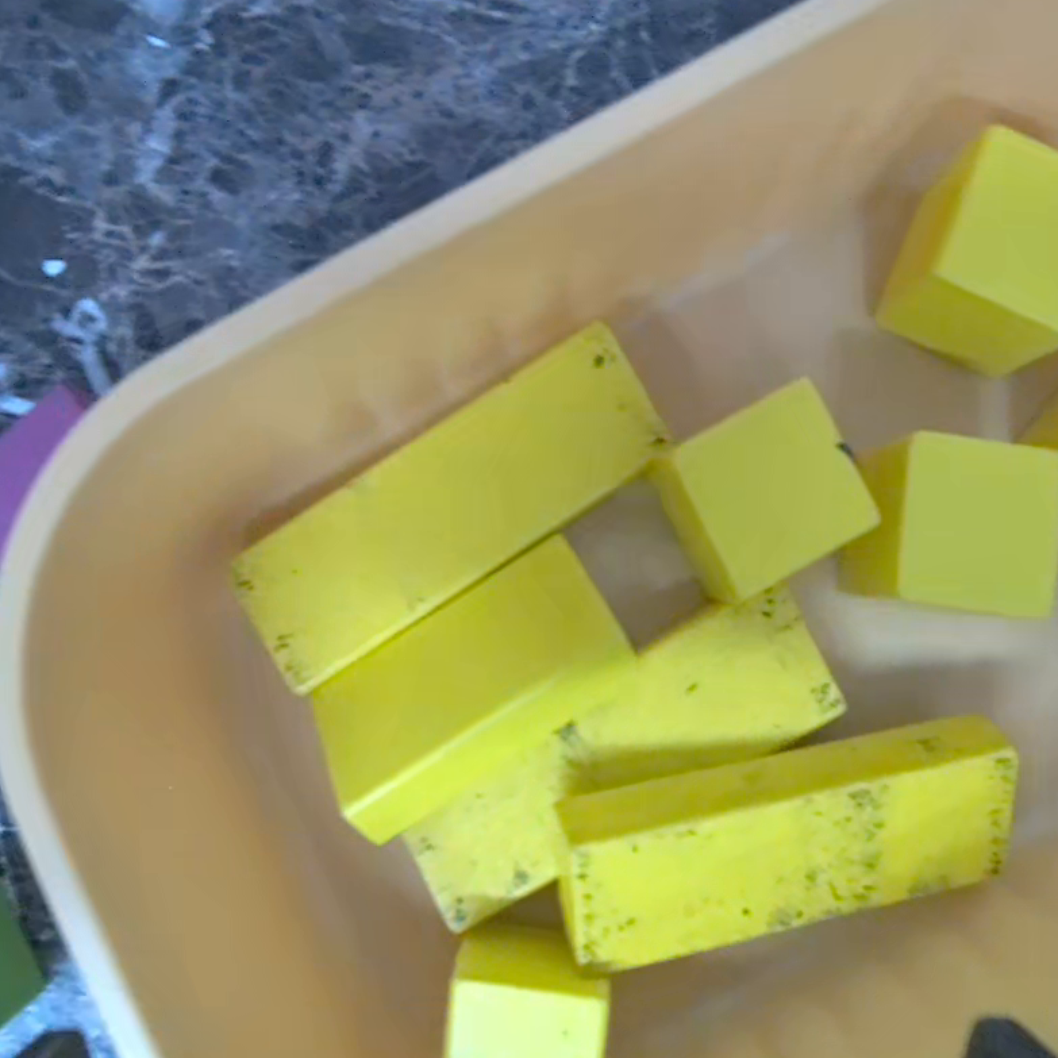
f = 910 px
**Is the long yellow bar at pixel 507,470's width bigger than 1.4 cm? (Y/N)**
Y

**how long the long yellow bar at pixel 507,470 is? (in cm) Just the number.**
9.0

